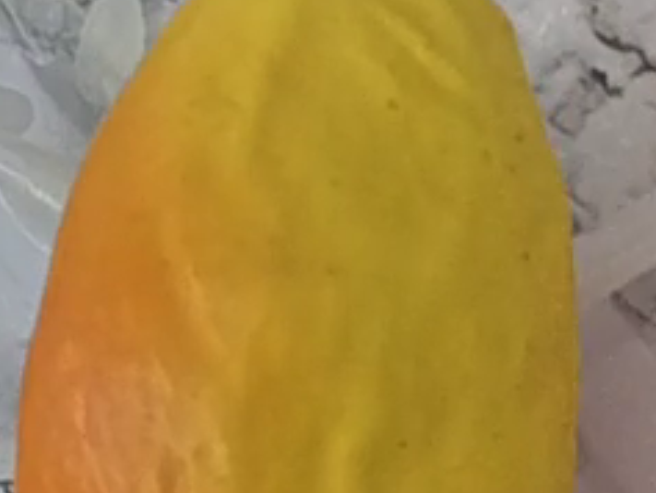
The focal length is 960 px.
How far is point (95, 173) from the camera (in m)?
0.08
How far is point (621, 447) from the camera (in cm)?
12.9
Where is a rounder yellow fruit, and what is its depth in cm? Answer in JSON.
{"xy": [297, 438], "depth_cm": 6.9}
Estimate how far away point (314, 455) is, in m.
0.07
